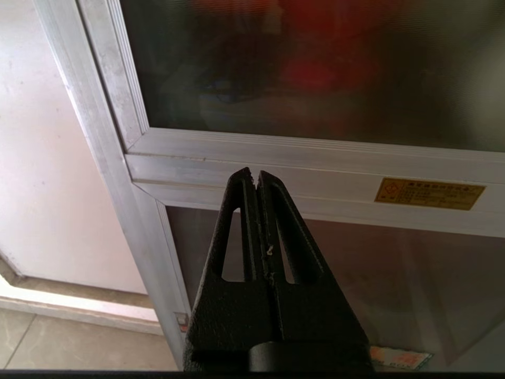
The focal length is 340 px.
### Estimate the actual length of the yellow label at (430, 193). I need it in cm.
Along its longest axis, the yellow label at (430, 193) measures 9.1 cm.

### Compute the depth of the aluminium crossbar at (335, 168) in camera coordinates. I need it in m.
The camera sees the aluminium crossbar at (335, 168) at a depth of 0.330 m.

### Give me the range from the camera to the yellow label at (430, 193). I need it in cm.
From the lens, the yellow label at (430, 193) is about 32.9 cm away.

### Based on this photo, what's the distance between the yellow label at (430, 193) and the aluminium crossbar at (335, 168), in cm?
The straight-line distance between the yellow label at (430, 193) and the aluminium crossbar at (335, 168) is 9.5 cm.

